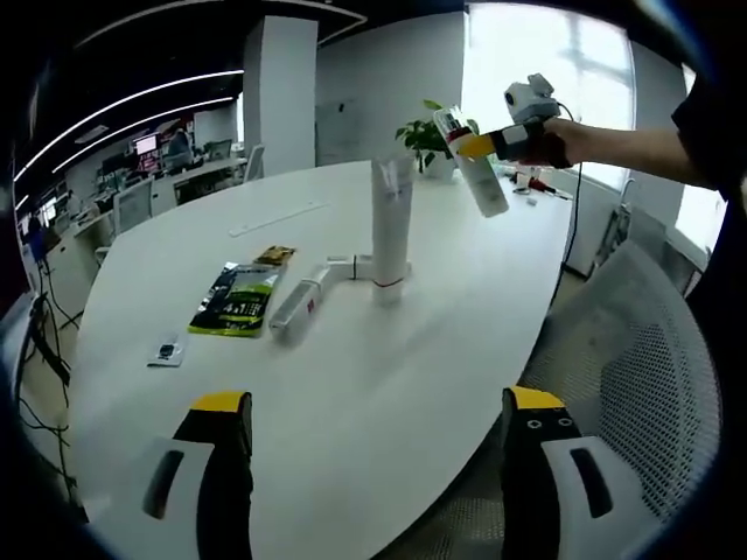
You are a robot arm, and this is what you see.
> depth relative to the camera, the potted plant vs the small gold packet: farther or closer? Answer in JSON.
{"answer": "farther"}
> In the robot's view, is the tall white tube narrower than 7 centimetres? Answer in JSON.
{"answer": true}
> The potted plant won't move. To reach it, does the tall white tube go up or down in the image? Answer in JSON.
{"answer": "up"}
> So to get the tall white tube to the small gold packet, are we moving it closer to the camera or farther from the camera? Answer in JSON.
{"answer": "farther"}
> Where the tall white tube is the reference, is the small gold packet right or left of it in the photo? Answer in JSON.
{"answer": "left"}
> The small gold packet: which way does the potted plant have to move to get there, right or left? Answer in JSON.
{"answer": "left"}
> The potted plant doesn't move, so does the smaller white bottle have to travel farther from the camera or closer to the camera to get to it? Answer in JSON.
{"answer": "farther"}
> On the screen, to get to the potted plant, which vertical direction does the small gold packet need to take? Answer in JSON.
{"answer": "up"}
